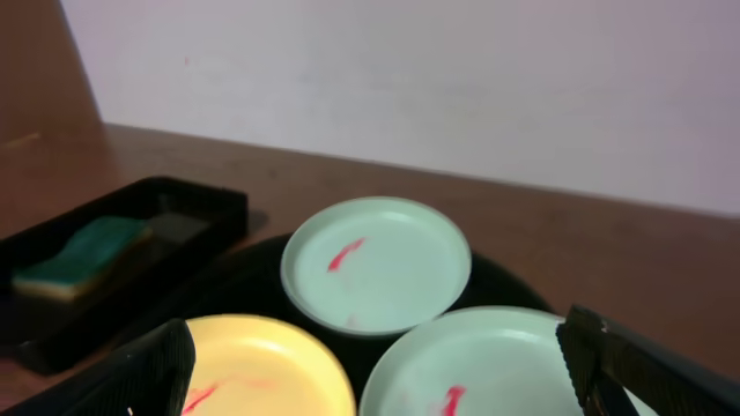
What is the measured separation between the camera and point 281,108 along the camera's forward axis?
70.3cm

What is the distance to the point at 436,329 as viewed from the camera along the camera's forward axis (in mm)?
301

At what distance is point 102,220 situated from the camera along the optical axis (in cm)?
43.9

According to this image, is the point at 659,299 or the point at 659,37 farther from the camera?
the point at 659,37

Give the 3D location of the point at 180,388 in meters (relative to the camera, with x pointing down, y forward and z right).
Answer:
(0.044, 0.090, -0.045)

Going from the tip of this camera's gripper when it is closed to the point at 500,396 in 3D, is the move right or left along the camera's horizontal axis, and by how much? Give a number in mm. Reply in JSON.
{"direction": "right", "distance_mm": 94}

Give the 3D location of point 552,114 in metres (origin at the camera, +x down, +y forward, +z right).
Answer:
(-0.128, 0.524, 0.260)

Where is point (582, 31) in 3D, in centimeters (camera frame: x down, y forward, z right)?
(-22.1, 46.9, 27.2)

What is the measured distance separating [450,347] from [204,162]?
565 millimetres

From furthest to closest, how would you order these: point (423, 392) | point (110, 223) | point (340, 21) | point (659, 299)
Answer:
point (340, 21), point (110, 223), point (659, 299), point (423, 392)

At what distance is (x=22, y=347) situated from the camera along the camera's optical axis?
0.882 feet

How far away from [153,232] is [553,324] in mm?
451

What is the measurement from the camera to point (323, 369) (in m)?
0.277

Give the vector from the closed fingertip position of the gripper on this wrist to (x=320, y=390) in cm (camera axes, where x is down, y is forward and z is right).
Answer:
(9.7, 17.3, -3.3)

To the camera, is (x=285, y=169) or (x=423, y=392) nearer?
(x=423, y=392)

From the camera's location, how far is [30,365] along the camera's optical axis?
0.927 ft

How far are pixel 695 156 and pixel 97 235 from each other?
73.0 cm

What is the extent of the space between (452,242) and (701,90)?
364 millimetres

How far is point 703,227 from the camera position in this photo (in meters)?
0.470

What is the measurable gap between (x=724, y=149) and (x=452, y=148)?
0.338 meters

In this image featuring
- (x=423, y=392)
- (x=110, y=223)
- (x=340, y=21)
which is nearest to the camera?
(x=423, y=392)

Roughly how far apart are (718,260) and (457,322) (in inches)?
13.12

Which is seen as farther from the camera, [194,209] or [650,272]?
[194,209]

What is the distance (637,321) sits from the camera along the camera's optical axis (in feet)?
1.095

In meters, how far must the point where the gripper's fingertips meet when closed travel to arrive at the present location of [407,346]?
0.209

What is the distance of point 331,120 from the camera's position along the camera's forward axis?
2.205 ft

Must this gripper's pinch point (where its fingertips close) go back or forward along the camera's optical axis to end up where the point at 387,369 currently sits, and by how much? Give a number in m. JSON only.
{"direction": "forward", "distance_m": 0.178}
